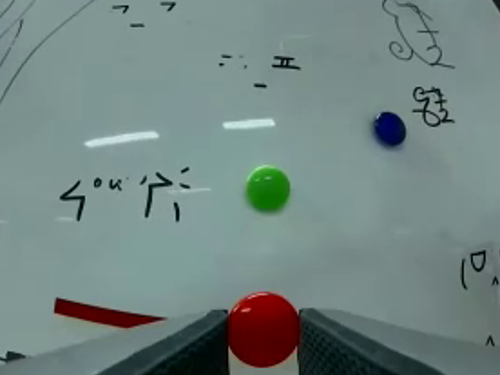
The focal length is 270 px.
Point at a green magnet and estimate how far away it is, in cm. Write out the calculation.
Pixel: (267, 187)
Opposite edges: (268, 165), (268, 211)
Size in pixels = 211 - 165 = 46 px
True size ≈ 3.0 cm
Depth = focal length * true size / size in pixels = 270 * 3.0 / 46 = 17.6 cm
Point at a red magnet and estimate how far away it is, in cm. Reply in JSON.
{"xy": [263, 325], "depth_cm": 10.9}
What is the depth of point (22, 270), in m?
0.147
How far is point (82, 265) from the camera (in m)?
0.156
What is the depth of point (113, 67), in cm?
19.8
